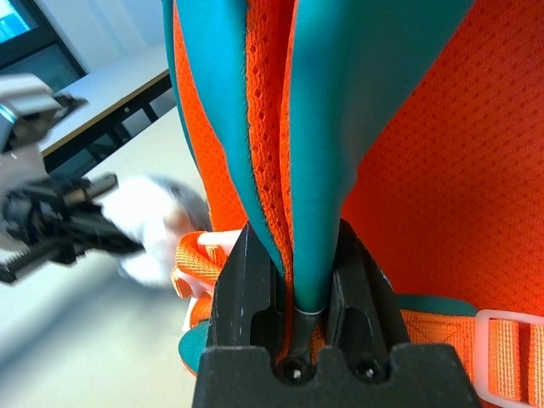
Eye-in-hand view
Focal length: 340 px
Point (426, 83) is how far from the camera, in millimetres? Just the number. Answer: 113
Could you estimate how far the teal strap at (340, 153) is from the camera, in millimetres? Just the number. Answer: 74
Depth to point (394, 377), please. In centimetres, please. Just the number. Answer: 6.1
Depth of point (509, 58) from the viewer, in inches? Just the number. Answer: 4.1
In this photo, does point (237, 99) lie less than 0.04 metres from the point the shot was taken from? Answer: no
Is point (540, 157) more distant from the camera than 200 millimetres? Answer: no
